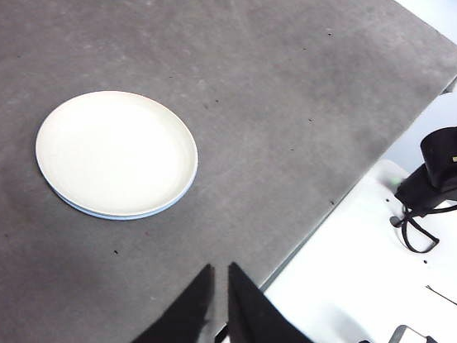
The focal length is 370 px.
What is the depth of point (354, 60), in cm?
76.5
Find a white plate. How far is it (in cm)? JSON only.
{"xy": [117, 154], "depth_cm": 51.7}
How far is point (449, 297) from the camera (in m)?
0.52
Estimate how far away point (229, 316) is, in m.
0.11
